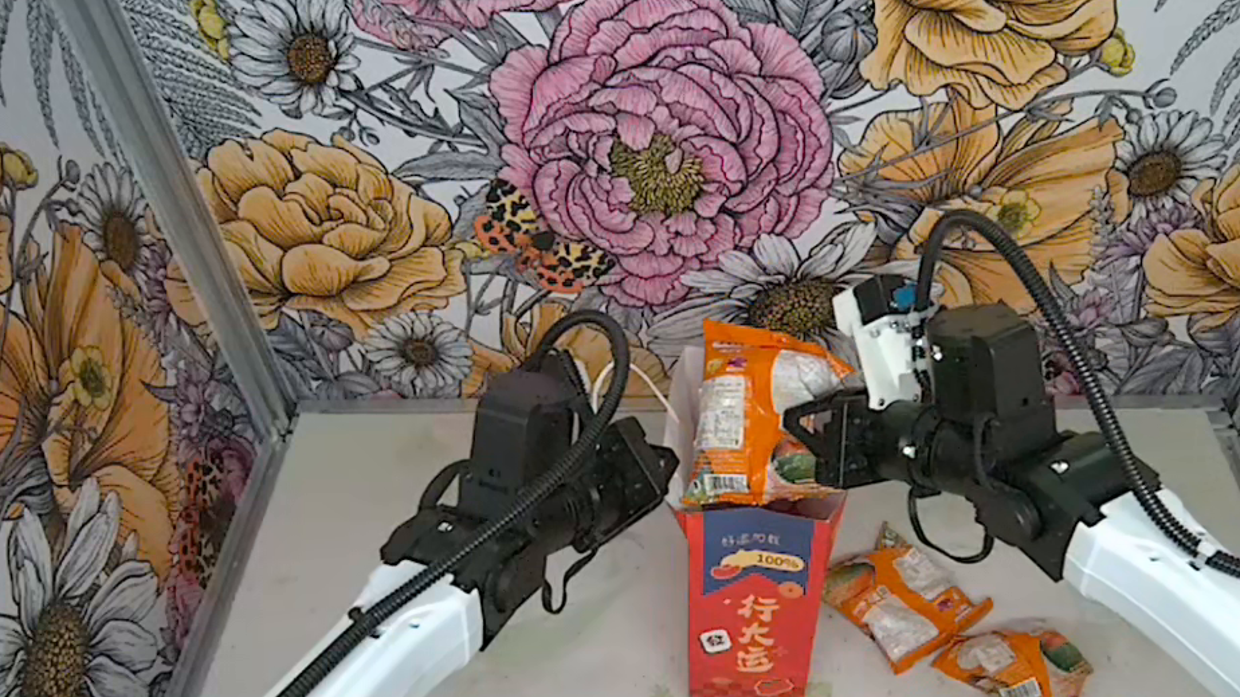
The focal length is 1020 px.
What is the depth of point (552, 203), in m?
1.064
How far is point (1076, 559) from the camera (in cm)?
58.1
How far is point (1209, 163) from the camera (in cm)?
103.4
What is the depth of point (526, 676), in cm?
100.2
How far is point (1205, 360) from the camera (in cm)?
124.5
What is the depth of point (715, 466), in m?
0.812
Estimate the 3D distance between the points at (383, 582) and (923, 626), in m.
0.582
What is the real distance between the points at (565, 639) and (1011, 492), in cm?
56.1
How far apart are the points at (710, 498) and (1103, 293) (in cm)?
60.9
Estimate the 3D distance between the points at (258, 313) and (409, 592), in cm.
76.6
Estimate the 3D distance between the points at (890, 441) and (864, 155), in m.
0.446
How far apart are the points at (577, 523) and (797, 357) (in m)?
0.226
